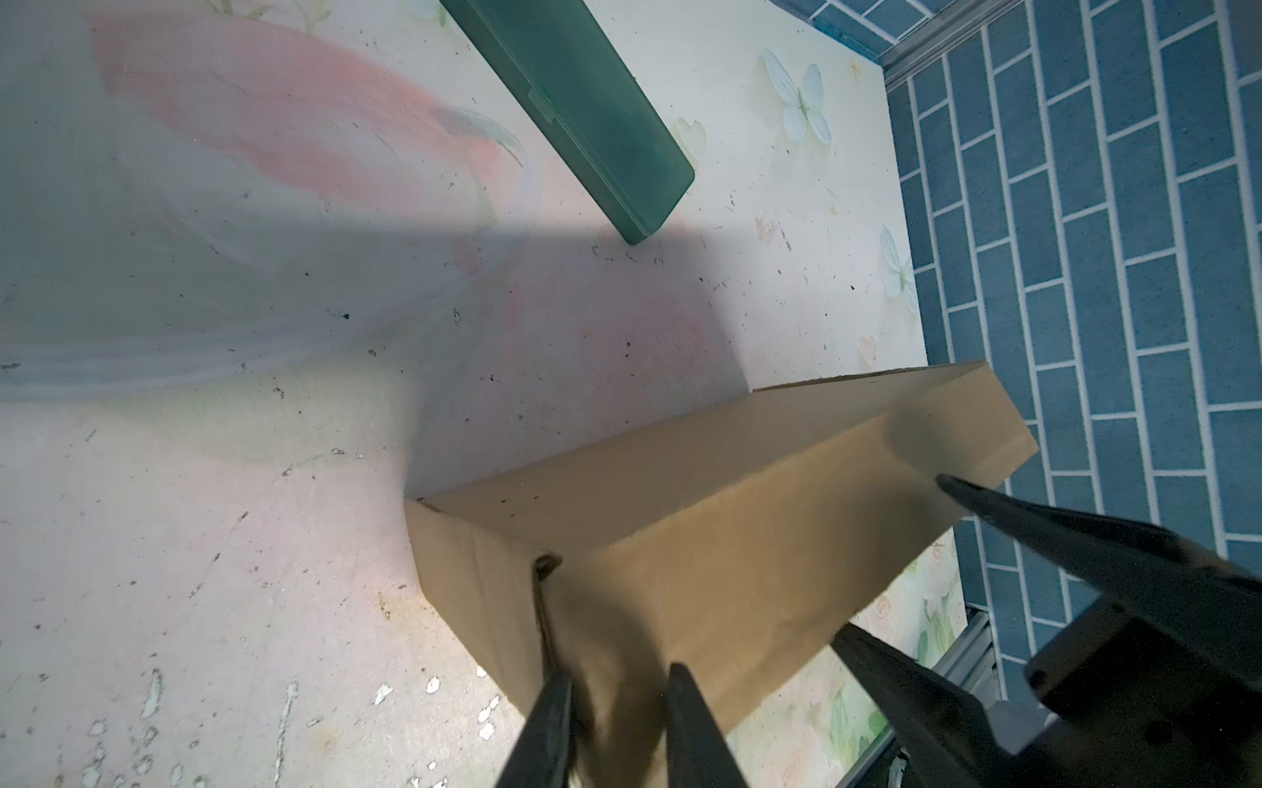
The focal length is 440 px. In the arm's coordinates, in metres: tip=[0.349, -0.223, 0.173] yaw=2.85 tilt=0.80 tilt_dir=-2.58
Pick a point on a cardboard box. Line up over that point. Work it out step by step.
Cardboard box: at (729, 526)
Going straight down, the gripper lands at: (609, 687)
Offset right in the picture ≈ 0.037 m
Offset up in the picture ≈ 0.029 m
Picture right, in the arm's axes = (cos(yaw), sin(yaw)) = (cos(2.85), sin(2.85)) = (-0.958, 0.287)
Picture up, in the arm's axes = (-sin(yaw), cos(yaw)) = (-0.287, -0.958)
Move = offset right * picture right + offset up * picture up = 0.037 * (-0.958, 0.287) + 0.029 * (-0.287, -0.958) = (-0.044, -0.017) m
New position = tip + move = (0.349, -0.223) + (-0.044, -0.017) = (0.305, -0.240) m
Distance to move = sqrt((-0.044)^2 + (-0.017)^2) = 0.047 m
Lined up already (within 0.02 m)? 0.047 >= 0.02, so no
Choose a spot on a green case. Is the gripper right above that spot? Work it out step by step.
Green case: at (541, 42)
Going straight down, the gripper lands at: (609, 687)
Offset right in the picture ≈ 0.047 m (measured in the arm's xy plane; from this camera angle, the point appears left of the landing spot)
Offset up in the picture ≈ 0.286 m
Picture right, in the arm's axes = (cos(yaw), sin(yaw)) = (cos(2.85), sin(2.85)) = (-0.958, 0.287)
Picture up, in the arm's axes = (-sin(yaw), cos(yaw)) = (-0.287, -0.958)
Move = offset right * picture right + offset up * picture up = 0.047 * (-0.958, 0.287) + 0.286 * (-0.287, -0.958) = (-0.127, -0.260) m
New position = tip + move = (0.349, -0.223) + (-0.127, -0.260) = (0.222, -0.483) m
Distance to move = sqrt((-0.127)^2 + (-0.260)^2) = 0.289 m
Lined up (within 0.02 m)? 0.289 >= 0.02, so no
